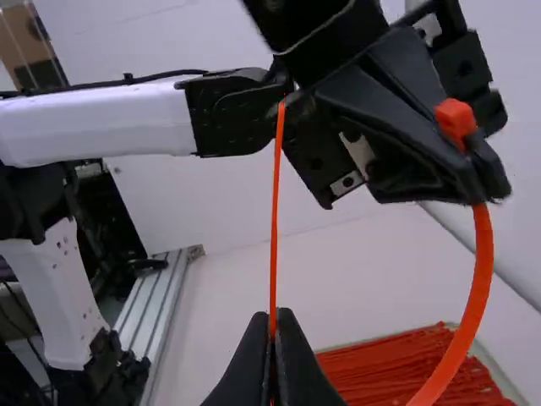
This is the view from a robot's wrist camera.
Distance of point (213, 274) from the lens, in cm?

85.8

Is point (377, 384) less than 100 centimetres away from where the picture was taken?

Yes

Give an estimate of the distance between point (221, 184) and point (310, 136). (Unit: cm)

72.4

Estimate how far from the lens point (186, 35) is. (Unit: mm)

719

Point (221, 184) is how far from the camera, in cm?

86.7

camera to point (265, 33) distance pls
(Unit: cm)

13.4

